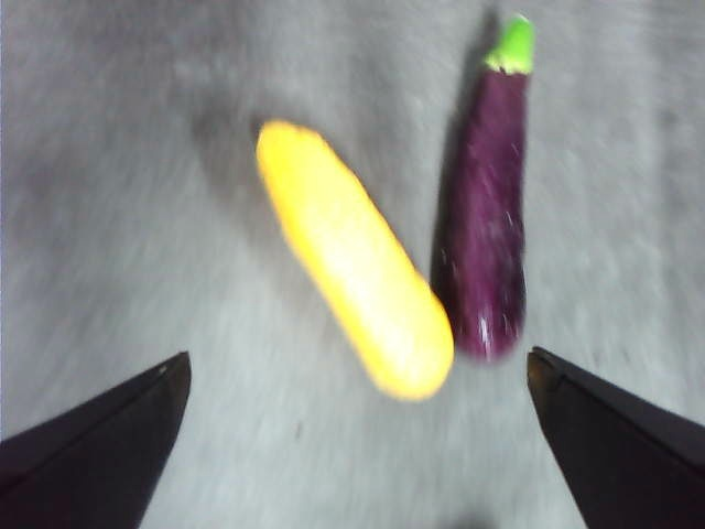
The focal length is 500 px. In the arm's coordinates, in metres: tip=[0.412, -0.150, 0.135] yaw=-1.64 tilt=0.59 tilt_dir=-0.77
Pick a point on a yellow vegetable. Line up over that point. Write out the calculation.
Yellow vegetable: at (388, 311)
Where the gripper would land: (265, 339)
Error right in the picture ≈ 0.046 m
Error up in the picture ≈ 0.013 m
Picture right, in the arm's axes = (cos(yaw), sin(yaw)) = (cos(-1.64), sin(-1.64)) = (-0.069, -0.998)
Picture up, in the arm's axes = (-sin(yaw), cos(yaw)) = (0.998, -0.069)
Move = error right × picture right + error up × picture up = 0.046 × (-0.069, -0.998) + 0.013 × (0.998, -0.069) = (0.010, -0.047) m
Goal = tip + move = (0.412, -0.150) + (0.010, -0.047) = (0.422, -0.197) m
Length of the move = √(0.010² + (-0.047)²) = 0.048 m
Lined up before moving (within 0.02 m)? 0.048 ≥ 0.02, so no
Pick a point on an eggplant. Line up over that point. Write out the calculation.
Eggplant: at (480, 289)
Where the gripper would land: (265, 339)
Error right in the picture ≈ 0.096 m
Error up in the picture ≈ 0.024 m
Picture right, in the arm's axes = (cos(yaw), sin(yaw)) = (cos(-1.64), sin(-1.64)) = (-0.069, -0.998)
Picture up, in the arm's axes = (-sin(yaw), cos(yaw)) = (0.998, -0.069)
Move = error right × picture right + error up × picture up = 0.096 × (-0.069, -0.998) + 0.024 × (0.998, -0.069) = (0.017, -0.097) m
Goal = tip + move = (0.412, -0.150) + (0.017, -0.097) = (0.429, -0.247) m
Length of the move = √(0.017² + (-0.097)²) = 0.098 m
Lined up before moving (within 0.02 m)? 0.098 ≥ 0.02, so no
